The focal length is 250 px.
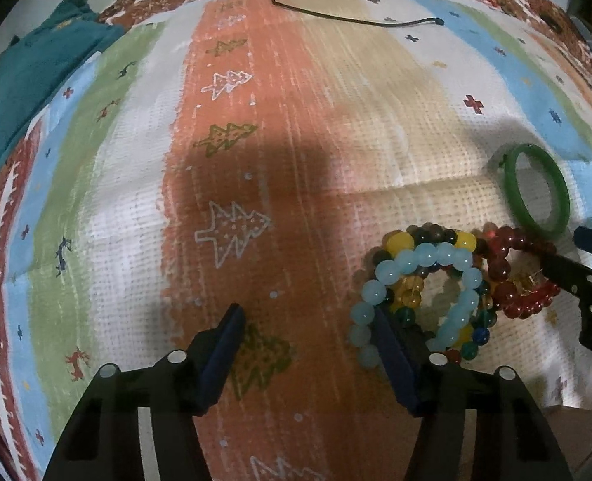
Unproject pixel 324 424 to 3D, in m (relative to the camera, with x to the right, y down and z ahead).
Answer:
(0.012, 0.085, 0.095)

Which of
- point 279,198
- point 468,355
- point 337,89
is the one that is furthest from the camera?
point 337,89

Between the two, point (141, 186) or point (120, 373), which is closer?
point (120, 373)

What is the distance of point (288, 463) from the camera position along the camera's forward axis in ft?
0.28

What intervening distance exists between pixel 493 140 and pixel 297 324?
7.29 inches

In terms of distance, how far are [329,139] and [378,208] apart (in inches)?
2.07

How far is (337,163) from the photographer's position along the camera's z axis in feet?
0.46

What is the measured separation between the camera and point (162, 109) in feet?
0.55

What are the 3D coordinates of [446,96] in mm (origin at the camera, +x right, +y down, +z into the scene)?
(116, -114, 150)

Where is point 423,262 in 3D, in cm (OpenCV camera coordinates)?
(6.1, 1.1, 11.0)

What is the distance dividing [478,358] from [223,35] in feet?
1.15

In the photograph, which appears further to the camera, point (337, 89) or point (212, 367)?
point (337, 89)

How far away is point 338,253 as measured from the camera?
0.12m

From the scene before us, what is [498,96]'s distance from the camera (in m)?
0.15

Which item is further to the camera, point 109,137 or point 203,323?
point 109,137

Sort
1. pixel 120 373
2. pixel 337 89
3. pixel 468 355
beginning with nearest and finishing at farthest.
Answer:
pixel 120 373 < pixel 468 355 < pixel 337 89

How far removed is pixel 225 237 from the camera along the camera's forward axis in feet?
0.42

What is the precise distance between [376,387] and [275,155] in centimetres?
13.6

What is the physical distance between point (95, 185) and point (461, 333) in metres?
0.26

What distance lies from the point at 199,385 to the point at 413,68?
9.91 inches

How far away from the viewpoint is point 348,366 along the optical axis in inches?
4.15

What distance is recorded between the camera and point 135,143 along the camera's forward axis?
0.518 ft

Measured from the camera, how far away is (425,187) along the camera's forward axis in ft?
0.43
